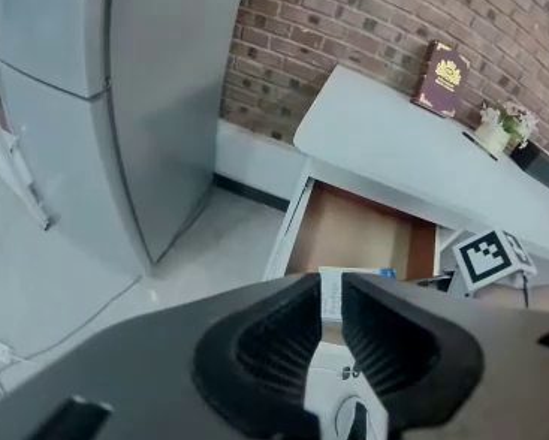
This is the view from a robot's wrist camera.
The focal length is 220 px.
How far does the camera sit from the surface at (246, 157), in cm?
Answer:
100.9 cm.
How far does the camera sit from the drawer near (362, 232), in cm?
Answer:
48.9 cm.
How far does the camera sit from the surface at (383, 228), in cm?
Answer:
49.6 cm.
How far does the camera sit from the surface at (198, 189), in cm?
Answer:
99.2 cm.
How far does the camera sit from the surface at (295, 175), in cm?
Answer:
101.4 cm.
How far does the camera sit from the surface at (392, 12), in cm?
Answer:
43.2 cm.
